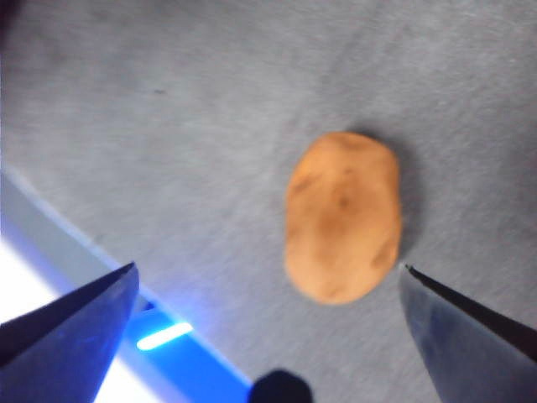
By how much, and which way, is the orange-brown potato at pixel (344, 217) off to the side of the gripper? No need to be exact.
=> right 3 centimeters
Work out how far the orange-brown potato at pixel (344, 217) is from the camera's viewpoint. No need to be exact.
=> 19 centimeters
